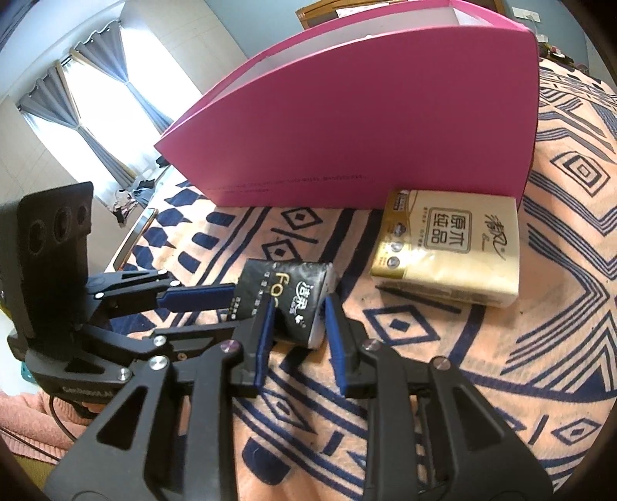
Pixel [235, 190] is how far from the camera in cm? Around 20.7 centimeters.
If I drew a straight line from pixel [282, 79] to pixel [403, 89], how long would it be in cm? Around 5.3 centimeters.
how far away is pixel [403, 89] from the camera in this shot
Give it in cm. Around 7.2 centimeters.
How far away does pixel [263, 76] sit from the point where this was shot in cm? Around 9.1 centimeters.
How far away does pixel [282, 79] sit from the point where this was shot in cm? Around 9.0 centimeters.
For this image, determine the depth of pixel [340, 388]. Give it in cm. Around 6.9 centimeters.
